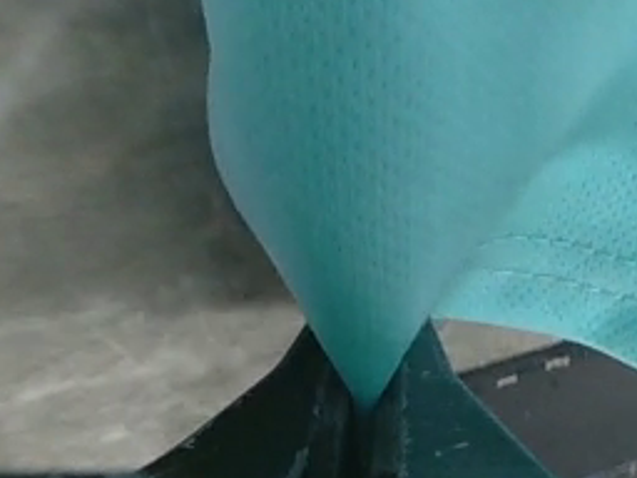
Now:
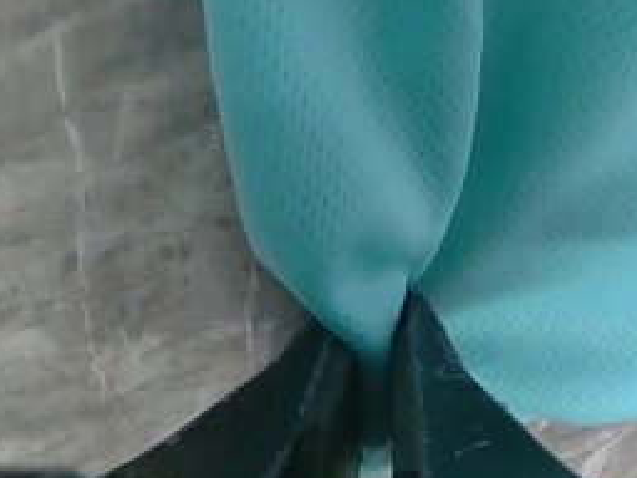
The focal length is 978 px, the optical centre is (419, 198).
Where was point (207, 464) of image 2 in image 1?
on the gripper
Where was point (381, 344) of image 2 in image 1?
on the gripper
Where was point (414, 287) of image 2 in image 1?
moved
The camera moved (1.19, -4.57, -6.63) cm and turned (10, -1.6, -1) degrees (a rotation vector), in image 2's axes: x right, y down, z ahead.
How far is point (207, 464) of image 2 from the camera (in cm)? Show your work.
Match in image 1: it moves with the camera, so can't triangulate
Depth by eye ≈ 8.1 cm
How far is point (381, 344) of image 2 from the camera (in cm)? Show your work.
Match in image 1: it moves with the camera, so can't triangulate
Depth by eye ≈ 12.1 cm
